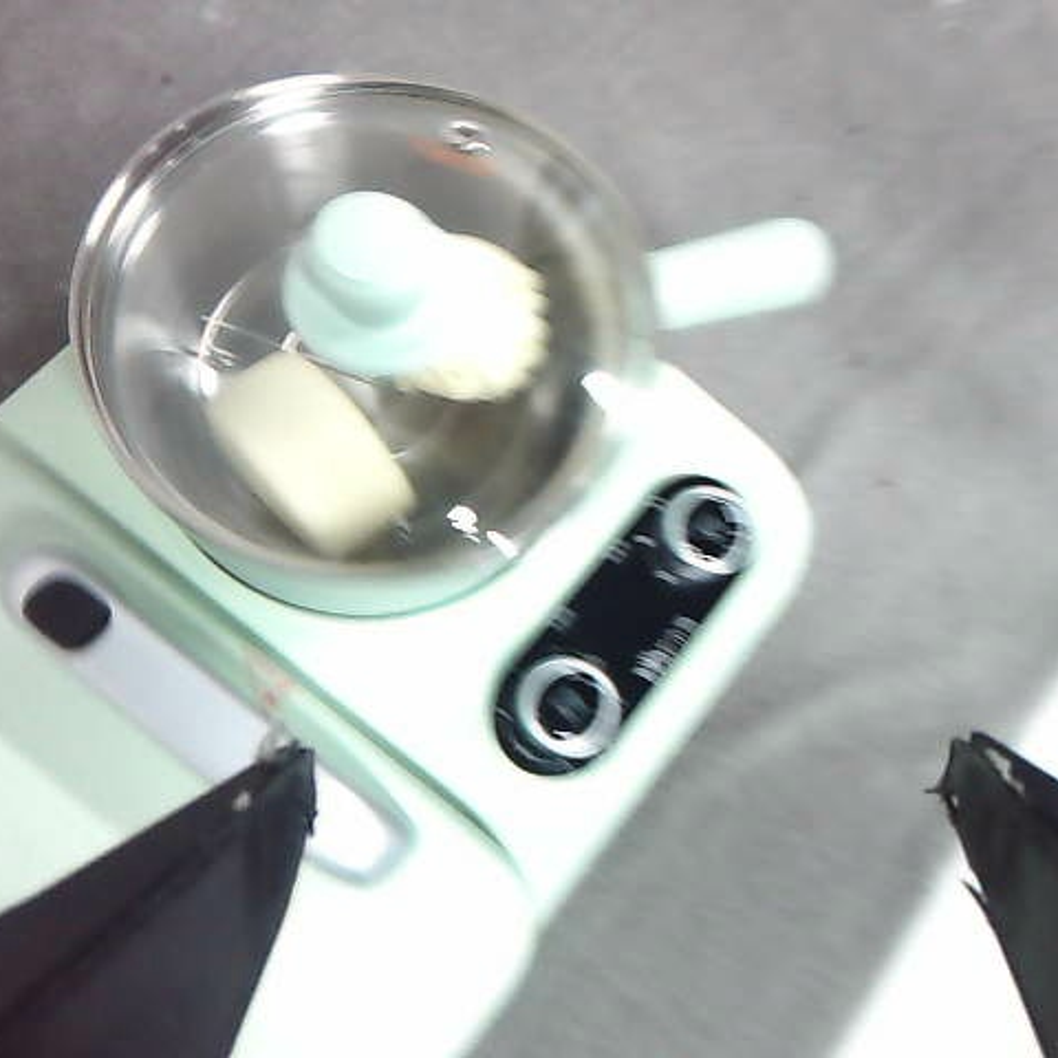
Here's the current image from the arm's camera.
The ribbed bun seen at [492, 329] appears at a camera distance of 13 inches.
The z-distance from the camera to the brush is 10 inches.
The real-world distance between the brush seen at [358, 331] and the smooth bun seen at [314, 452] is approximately 2 inches.
